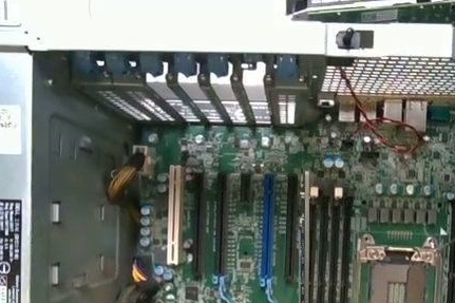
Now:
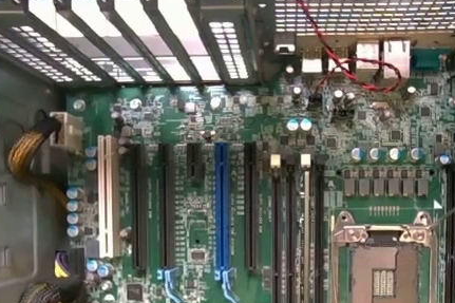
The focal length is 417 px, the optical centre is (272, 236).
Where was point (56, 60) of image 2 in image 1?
[147, 109]
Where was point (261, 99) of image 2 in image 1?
[303, 140]
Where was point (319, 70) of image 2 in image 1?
[352, 120]
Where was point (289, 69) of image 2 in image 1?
[328, 117]
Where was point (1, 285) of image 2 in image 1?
[98, 285]
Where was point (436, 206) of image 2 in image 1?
[442, 233]
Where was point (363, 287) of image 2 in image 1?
[380, 296]
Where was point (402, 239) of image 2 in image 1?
[413, 258]
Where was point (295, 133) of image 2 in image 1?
[329, 169]
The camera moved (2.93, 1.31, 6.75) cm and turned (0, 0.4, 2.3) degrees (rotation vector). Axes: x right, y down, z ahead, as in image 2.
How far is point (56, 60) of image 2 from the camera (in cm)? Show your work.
In image 1: (147, 109)
Lens distortion: small
With the camera's turn undone = (147, 109) rotated by (0, -0.4, -2.3) degrees = (139, 114)
Shift in x = 139 - 56 = 83 px
Pixels from centre = 139 - 272 = -133 px
Depth = (focal length * move right - pixels from centre * move ahead) / shift = (417 * 2.93 - (-133) * 6.75) / 83 = (1221.81 - (-897.75)) / 83 = 2119.56 / 83 = 25.5 cm
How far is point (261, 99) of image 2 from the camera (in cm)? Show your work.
In image 1: (303, 140)
Lens distortion: small
With the camera's turn undone = (303, 140) rotated by (0, -0.4, -2.3) degrees = (296, 139)
Shift in y = 139 - 99 = 40 px
Pixels from centre = 139 - 236 = -97 px
Depth = (focal length * move down - pixels from centre * move ahead) / shift = (417 * 1.31 - (-97) * 6.75) / 40 = (546.27 - (-654.75)) / 40 = 1201.02 / 40 = 30.0 cm
